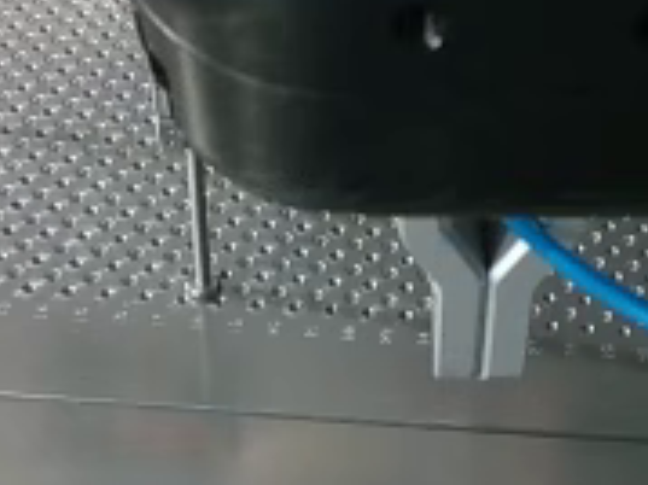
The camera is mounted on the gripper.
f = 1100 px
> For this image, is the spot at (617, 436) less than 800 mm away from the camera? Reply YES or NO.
YES
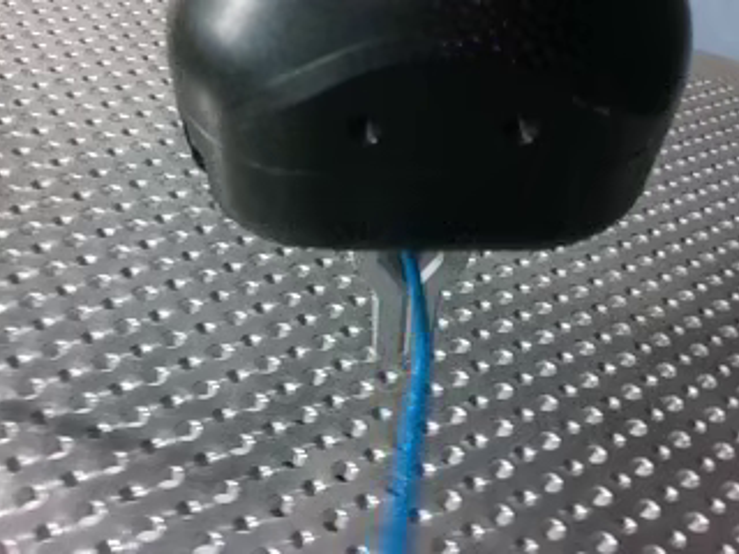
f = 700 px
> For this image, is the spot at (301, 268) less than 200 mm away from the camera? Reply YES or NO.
NO
